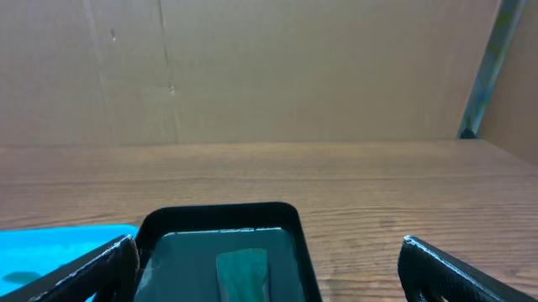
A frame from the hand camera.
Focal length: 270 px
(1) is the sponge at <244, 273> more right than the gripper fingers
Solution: No.
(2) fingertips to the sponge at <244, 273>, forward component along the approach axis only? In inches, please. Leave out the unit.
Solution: 4.8
